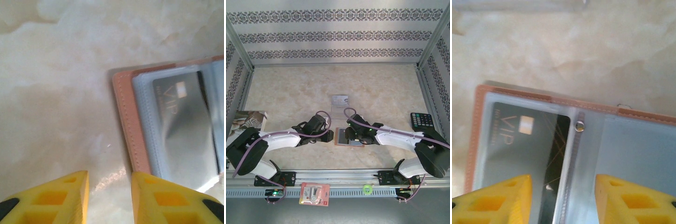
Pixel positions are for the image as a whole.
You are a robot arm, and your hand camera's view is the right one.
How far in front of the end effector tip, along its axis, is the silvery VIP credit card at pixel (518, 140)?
0.033m
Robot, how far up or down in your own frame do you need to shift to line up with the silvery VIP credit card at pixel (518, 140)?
Up 0.004m
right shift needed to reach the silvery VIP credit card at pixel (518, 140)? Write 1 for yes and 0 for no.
0
